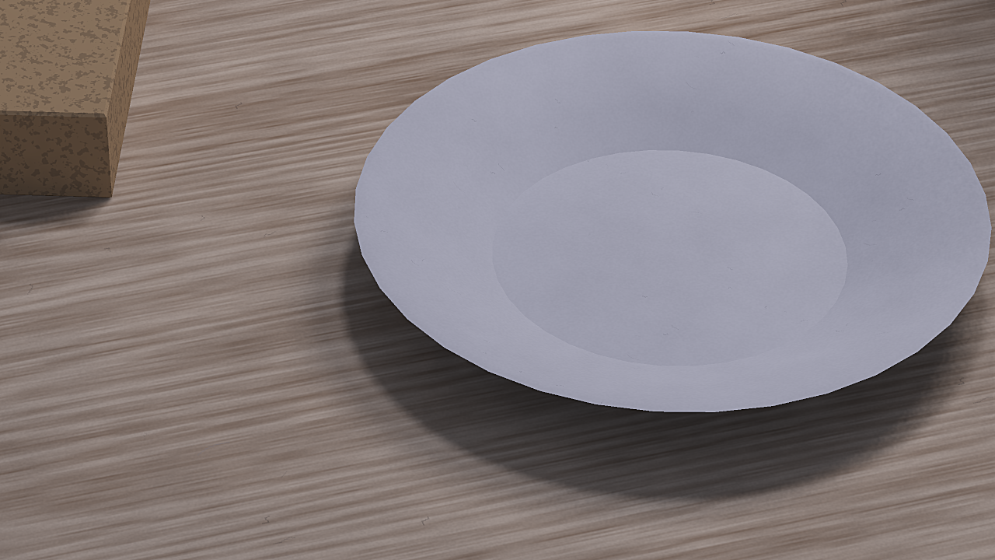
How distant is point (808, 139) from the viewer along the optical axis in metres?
0.987

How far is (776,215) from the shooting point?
969mm

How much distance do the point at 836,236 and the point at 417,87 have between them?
136mm

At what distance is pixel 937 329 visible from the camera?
90.6 centimetres

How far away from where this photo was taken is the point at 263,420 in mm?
905

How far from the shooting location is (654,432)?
90.3 cm

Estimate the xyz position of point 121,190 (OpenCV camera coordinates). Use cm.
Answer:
(-10.3, -2.4, 98.1)

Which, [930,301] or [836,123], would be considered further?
[836,123]

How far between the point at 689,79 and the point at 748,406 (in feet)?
0.491

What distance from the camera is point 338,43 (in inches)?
40.91

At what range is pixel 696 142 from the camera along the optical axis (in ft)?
3.258

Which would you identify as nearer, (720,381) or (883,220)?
(720,381)

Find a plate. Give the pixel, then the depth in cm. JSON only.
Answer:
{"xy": [672, 221], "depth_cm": 96.6}

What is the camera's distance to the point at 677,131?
995mm

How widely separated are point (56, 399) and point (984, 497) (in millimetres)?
235

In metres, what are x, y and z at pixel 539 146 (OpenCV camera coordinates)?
(0.011, -0.037, 0.986)

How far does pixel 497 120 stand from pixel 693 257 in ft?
0.239

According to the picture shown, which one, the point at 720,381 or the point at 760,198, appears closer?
the point at 720,381
